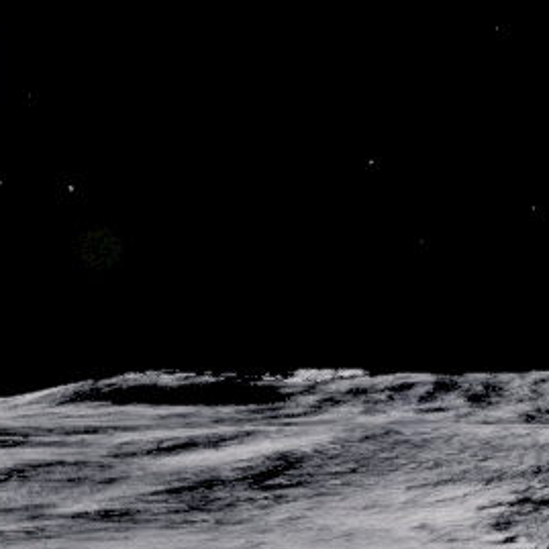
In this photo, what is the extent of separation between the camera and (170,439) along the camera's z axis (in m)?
69.2

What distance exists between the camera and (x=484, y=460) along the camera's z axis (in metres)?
48.5

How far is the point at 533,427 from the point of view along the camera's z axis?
73.5 metres

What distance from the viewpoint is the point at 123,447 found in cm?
6504

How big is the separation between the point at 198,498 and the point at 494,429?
1715 inches

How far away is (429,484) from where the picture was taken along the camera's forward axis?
1633 inches

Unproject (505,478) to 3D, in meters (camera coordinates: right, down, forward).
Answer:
(14.75, 13.58, 42.31)

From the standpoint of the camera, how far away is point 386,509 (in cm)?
3466

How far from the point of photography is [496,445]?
5552cm

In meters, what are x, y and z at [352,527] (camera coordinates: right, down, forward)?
(3.50, 11.98, 29.71)

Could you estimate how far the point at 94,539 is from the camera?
81.5ft

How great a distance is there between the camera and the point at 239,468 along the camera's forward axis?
4713 cm

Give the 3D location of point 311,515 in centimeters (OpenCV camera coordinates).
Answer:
(179, 1266, 3288)
